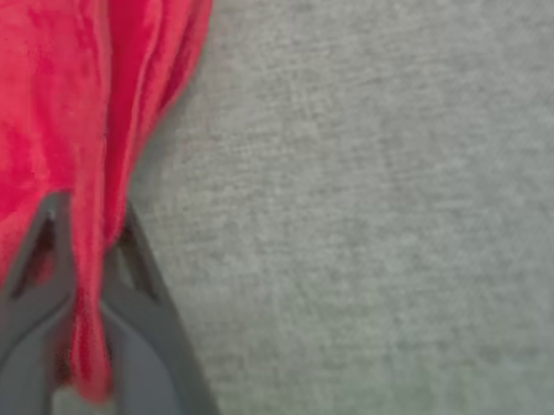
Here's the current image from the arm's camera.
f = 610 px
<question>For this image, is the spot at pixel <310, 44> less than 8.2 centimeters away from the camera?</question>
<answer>No.</answer>
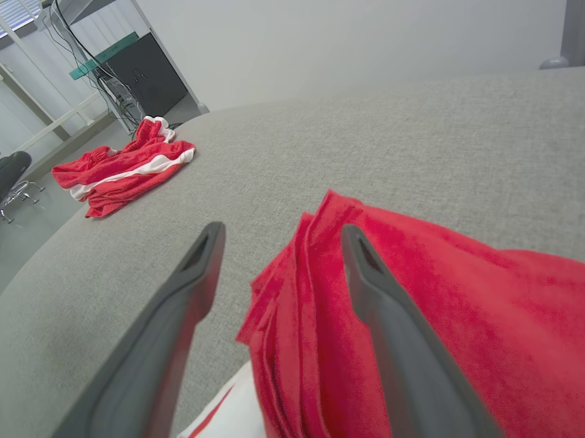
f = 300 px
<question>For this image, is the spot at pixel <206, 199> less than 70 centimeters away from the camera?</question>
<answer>Yes.</answer>
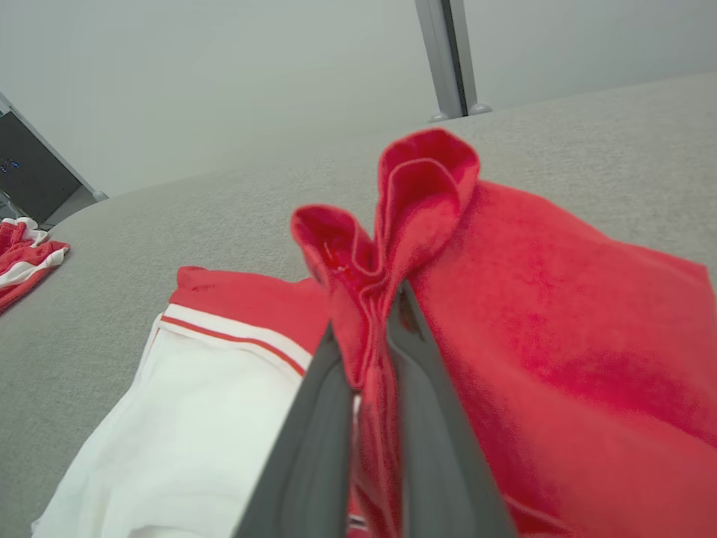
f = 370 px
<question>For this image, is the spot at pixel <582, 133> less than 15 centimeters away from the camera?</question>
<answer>No.</answer>
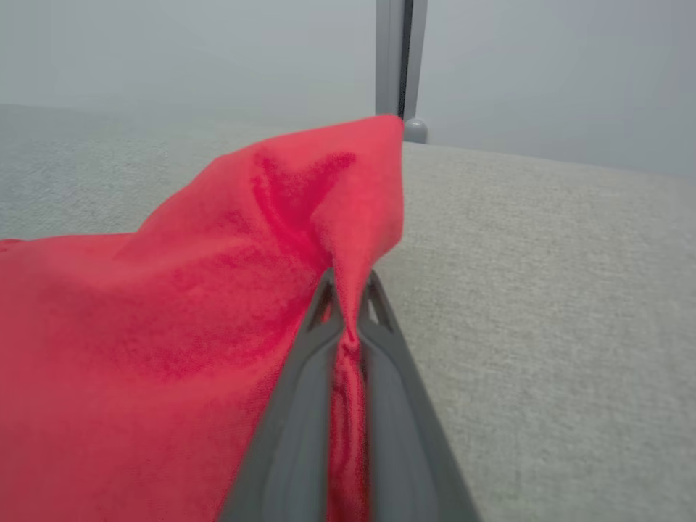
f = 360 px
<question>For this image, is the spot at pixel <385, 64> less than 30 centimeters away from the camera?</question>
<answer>No.</answer>
